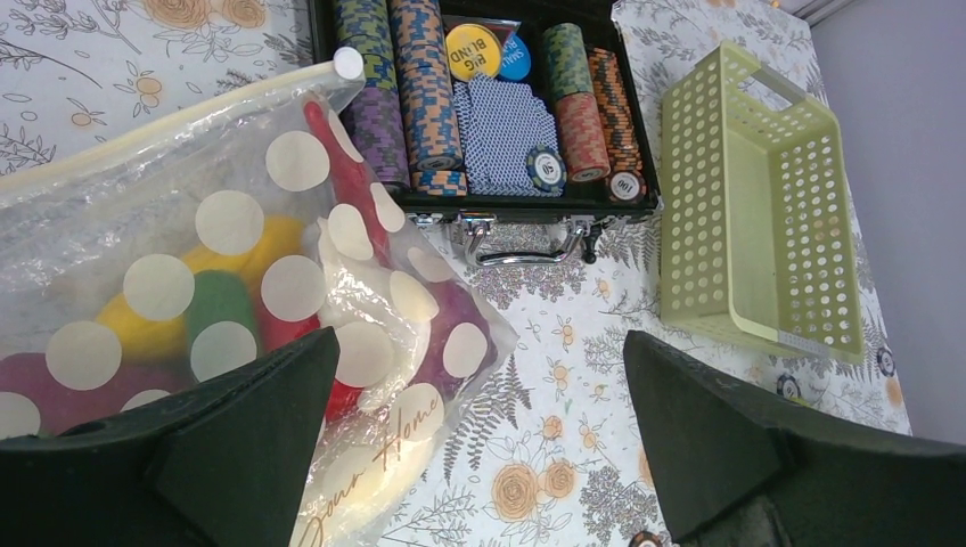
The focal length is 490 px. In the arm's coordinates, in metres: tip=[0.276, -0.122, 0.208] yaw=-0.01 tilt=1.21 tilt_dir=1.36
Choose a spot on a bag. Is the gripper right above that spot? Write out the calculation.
Bag: pixel (377, 343)
Going straight down, the gripper lands at: (385, 366)
Error right in the picture ≈ -0.005 m
Error up in the picture ≈ 0.010 m
Picture right, in the arm's axes = (cos(yaw), sin(yaw)) = (cos(-0.01), sin(-0.01)) = (1.000, -0.010)
Picture up, in the arm's axes = (-sin(yaw), cos(yaw)) = (0.010, 1.000)
Move = error right * picture right + error up * picture up = -0.005 * (1.000, -0.010) + 0.010 * (0.010, 1.000) = (-0.005, 0.010) m
New position = tip + move = (0.276, -0.122) + (-0.005, 0.010) = (0.271, -0.112) m
Distance to move = sqrt((-0.005)^2 + 0.010^2) = 0.011 m
Lined up (within 0.02 m)? 0.011 < 0.02, so yes
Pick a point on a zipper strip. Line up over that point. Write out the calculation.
Zipper strip: pixel (172, 120)
Going straight down, the gripper lands at: (385, 366)
Error right in the picture ≈ -0.103 m
Error up in the picture ≈ 0.105 m
Picture right, in the arm's axes = (cos(yaw), sin(yaw)) = (cos(-0.01), sin(-0.01)) = (1.000, -0.010)
Picture up, in the arm's axes = (-sin(yaw), cos(yaw)) = (0.010, 1.000)
Move = error right * picture right + error up * picture up = -0.103 * (1.000, -0.010) + 0.105 * (0.010, 1.000) = (-0.102, 0.106) m
New position = tip + move = (0.276, -0.122) + (-0.102, 0.106) = (0.174, -0.016) m
Distance to move = sqrt((-0.102)^2 + 0.106^2) = 0.147 m
Already lined up (within 0.02 m)? 0.147 >= 0.02, so no
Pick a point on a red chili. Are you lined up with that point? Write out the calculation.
Red chili: pixel (332, 149)
Going straight down, the gripper lands at: (385, 366)
Error right in the picture ≈ -0.033 m
Error up in the picture ≈ 0.105 m
Picture right, in the arm's axes = (cos(yaw), sin(yaw)) = (cos(-0.01), sin(-0.01)) = (1.000, -0.010)
Picture up, in the arm's axes = (-sin(yaw), cos(yaw)) = (0.010, 1.000)
Move = error right * picture right + error up * picture up = -0.033 * (1.000, -0.010) + 0.105 * (0.010, 1.000) = (-0.032, 0.105) m
New position = tip + move = (0.276, -0.122) + (-0.032, 0.105) = (0.244, -0.017) m
Distance to move = sqrt((-0.032)^2 + 0.105^2) = 0.110 m
Lined up (within 0.02 m)? 0.110 >= 0.02, so no
